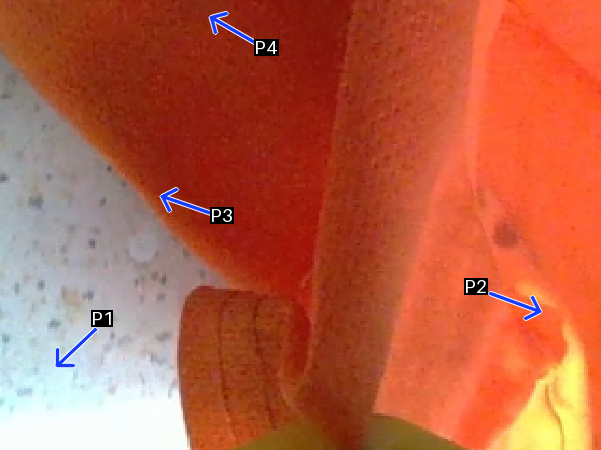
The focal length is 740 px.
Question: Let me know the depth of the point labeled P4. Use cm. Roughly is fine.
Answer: around 15 cm

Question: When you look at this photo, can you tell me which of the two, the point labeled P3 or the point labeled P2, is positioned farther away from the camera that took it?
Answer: the point labeled P2

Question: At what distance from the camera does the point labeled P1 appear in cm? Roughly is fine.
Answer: around 16 cm

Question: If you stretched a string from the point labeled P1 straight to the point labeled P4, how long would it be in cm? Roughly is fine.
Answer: around 8 cm

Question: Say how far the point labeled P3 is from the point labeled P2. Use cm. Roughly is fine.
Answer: around 12 cm

